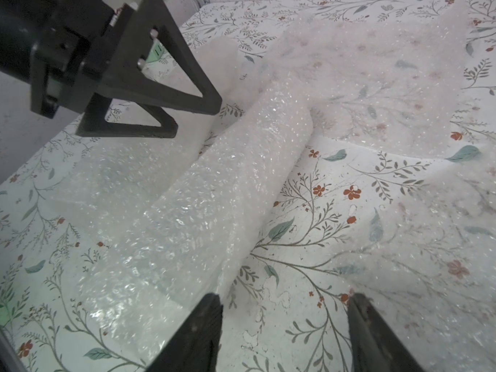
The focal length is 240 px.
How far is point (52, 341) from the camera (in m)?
0.243
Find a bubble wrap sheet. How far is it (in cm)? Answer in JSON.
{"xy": [377, 77], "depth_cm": 35.3}
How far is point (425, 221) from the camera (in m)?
0.226
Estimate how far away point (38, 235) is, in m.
0.331
